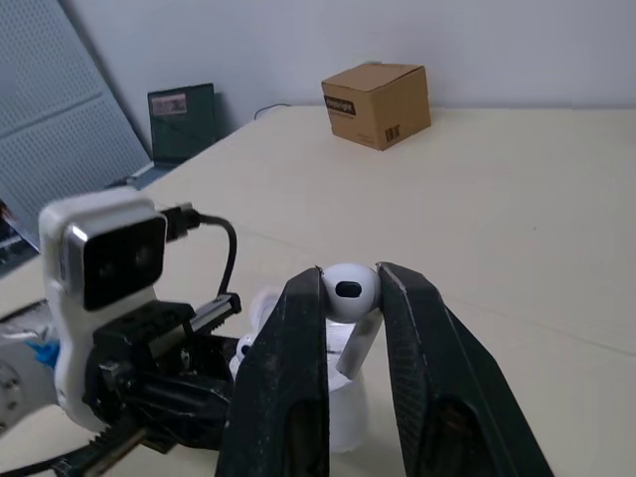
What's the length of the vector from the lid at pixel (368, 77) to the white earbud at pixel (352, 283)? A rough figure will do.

Somewhere around 56 centimetres.

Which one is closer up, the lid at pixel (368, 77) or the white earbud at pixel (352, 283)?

The white earbud is closest.

